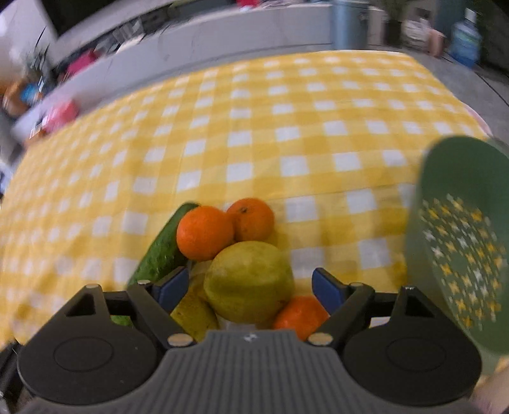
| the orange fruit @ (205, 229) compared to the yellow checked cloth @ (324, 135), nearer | the orange fruit |
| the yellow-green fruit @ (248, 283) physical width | 6.2 centimetres |
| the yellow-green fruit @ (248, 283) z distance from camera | 15.1 centimetres |
